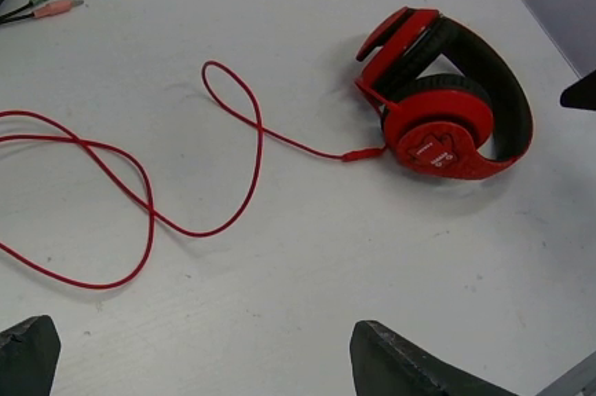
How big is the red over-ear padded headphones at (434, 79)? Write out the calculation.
True span ≈ 16.4 cm
Edge pixels: (399, 10), (485, 177)
Span in the image = sqrt((485 - 399)^2 + (177 - 10)^2) = 188 px
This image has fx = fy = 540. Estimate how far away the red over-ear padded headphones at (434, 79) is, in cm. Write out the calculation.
Depth = focal length * true span / span in the image = 540 * 16.4 / 188 = 47.1 cm
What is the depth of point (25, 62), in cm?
40.4
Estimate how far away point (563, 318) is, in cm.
49.1
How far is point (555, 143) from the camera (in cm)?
58.4
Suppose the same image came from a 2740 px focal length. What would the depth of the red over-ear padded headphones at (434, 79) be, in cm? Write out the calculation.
Depth = focal length * true span / span in the image = 2740 * 16.4 / 188 = 239.0 cm
